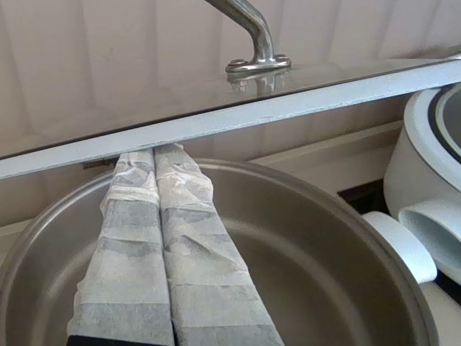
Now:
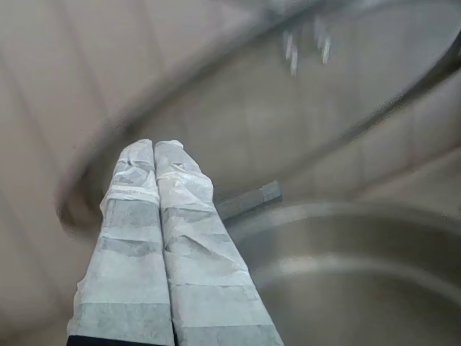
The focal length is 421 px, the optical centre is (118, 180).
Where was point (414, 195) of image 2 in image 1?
[299, 172]
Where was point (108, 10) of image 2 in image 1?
out of view
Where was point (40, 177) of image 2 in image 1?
out of view
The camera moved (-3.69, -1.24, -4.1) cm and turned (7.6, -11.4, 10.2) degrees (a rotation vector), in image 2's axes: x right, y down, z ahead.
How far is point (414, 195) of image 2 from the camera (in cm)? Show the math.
Match in image 1: (299, 172)
Lens distortion: small
With the camera's turn undone = (299, 172) rotated by (-7.6, 11.4, -10.2) degrees = (409, 186)
Disparity in y = 186 - 195 = -9 px, too small to triangulate
Depth by eye ≈ 51.2 cm
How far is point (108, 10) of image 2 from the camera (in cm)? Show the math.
Match in image 1: out of view, so can't triangulate
Depth by eye ≈ 42.0 cm
